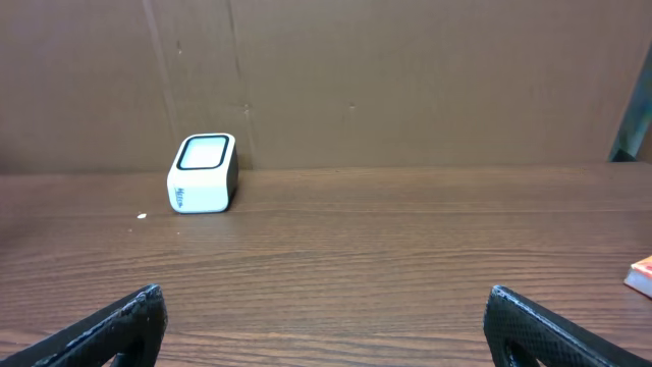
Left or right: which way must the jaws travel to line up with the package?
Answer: right
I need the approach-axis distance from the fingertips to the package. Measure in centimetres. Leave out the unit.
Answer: 19.5
